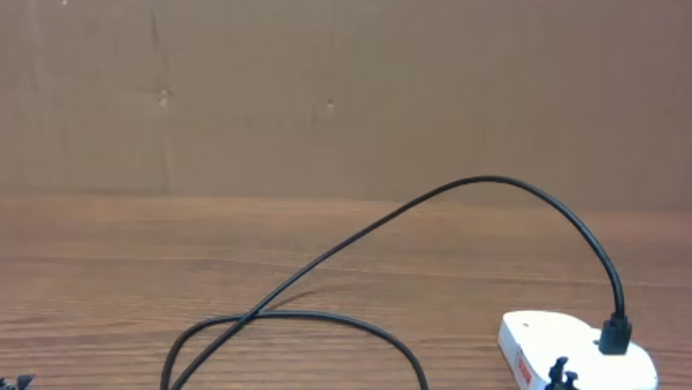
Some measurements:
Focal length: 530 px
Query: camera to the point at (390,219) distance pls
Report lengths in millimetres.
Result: About 593 mm.
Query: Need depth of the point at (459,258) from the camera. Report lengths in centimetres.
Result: About 52.5 cm.
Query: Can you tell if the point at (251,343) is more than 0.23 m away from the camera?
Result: Yes.
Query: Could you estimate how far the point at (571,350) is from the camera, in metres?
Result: About 0.317 m.
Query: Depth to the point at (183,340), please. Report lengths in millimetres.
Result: About 378 mm.
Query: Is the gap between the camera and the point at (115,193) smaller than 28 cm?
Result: No.
